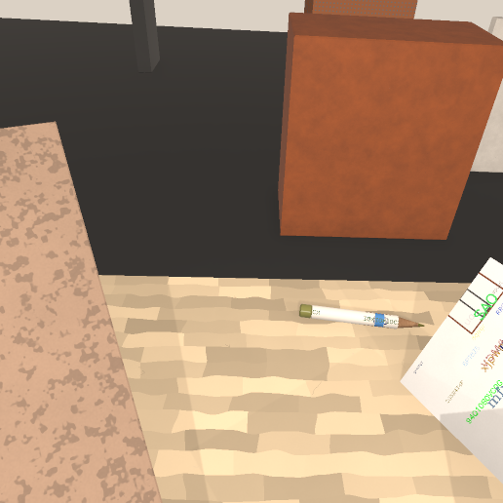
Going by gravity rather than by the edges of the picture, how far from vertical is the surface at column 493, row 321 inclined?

31 deg.

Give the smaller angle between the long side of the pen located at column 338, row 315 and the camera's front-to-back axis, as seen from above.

81 deg.

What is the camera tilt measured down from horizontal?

38 deg.

